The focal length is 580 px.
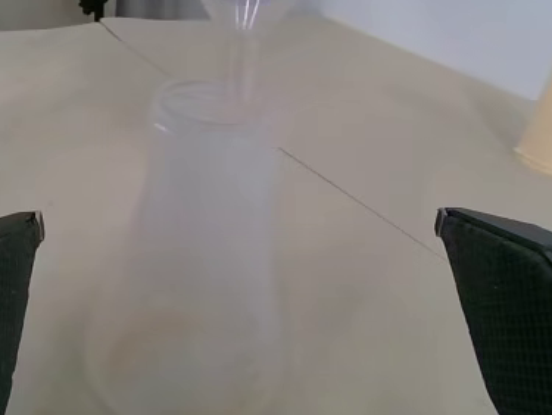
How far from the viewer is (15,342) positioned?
0.085m

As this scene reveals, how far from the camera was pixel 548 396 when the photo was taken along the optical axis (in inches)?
2.93

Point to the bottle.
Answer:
[202, 268]

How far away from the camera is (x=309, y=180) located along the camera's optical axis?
0.448 m

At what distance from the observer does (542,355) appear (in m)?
0.076

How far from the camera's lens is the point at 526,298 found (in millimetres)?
79

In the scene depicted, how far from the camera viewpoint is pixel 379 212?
1.397 feet

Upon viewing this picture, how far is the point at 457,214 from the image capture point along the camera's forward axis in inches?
4.02

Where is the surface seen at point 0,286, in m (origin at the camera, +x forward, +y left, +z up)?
(0.078, 0.038, -0.011)

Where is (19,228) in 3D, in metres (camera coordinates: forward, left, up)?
(0.088, 0.040, -0.003)

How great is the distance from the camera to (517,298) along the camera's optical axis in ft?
0.265
